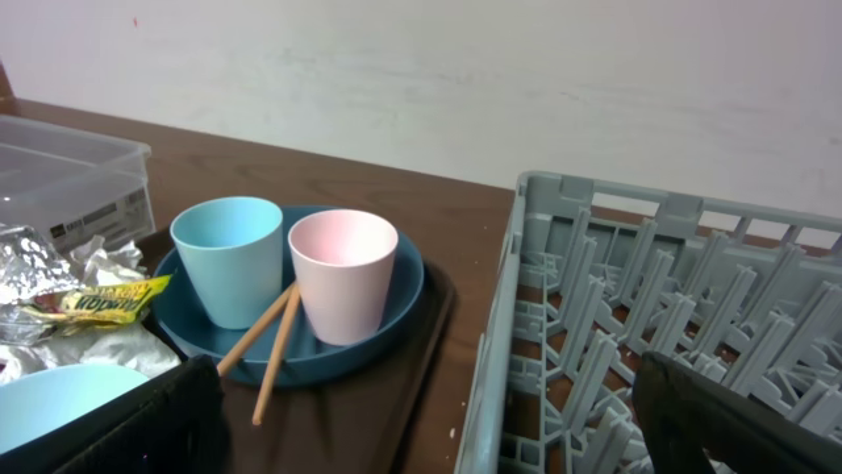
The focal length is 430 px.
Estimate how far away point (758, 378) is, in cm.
27.8
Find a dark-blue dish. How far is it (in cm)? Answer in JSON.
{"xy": [317, 361], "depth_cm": 26.6}
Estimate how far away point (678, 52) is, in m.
0.469
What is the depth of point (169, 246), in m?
0.422
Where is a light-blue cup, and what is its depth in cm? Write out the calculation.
Pixel: (226, 232)
Edges: (226, 198), (226, 328)
Apparent size = 328 - 198 = 130 px
True size ≈ 9.9 cm
Depth = focal length * true size / apparent size = 430 * 9.9 / 130 = 32.7 cm
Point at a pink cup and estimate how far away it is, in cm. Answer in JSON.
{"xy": [344, 241], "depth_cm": 32.8}
